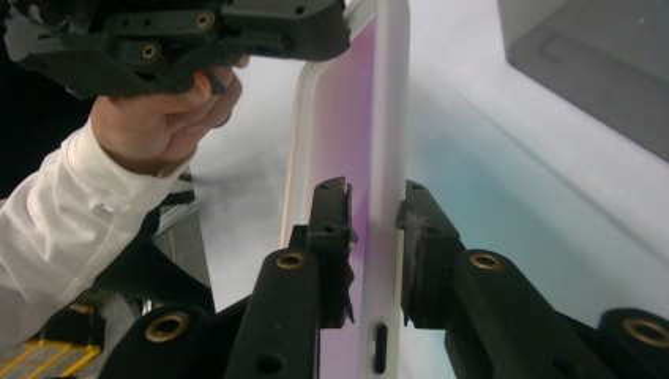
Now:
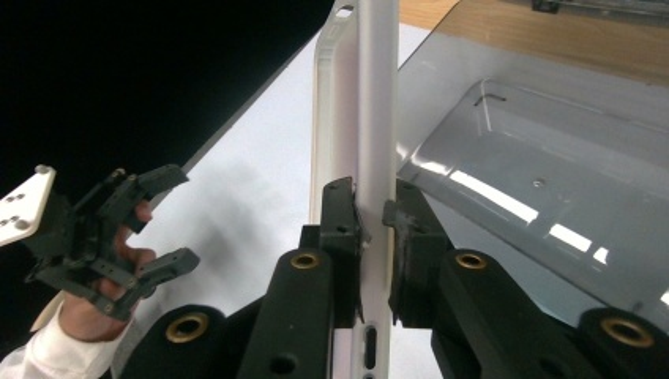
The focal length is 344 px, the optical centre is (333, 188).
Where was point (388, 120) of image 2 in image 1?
moved
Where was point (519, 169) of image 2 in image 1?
out of view
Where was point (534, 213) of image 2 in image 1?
out of view
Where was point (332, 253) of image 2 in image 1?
on the gripper
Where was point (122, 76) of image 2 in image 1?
out of view
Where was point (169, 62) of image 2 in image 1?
out of view
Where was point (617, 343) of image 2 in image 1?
on the gripper
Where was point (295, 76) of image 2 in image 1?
out of view
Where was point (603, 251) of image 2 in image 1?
out of view
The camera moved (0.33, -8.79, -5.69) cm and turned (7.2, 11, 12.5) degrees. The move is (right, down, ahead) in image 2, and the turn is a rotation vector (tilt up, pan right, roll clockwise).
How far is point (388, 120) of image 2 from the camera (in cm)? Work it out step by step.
Same point in image 1: it moved, so can't triangulate
Estimated depth ≈ 8.8 cm
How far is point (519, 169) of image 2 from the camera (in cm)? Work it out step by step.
Same point in image 1: out of view, so can't triangulate
Estimated depth ≈ 29.6 cm
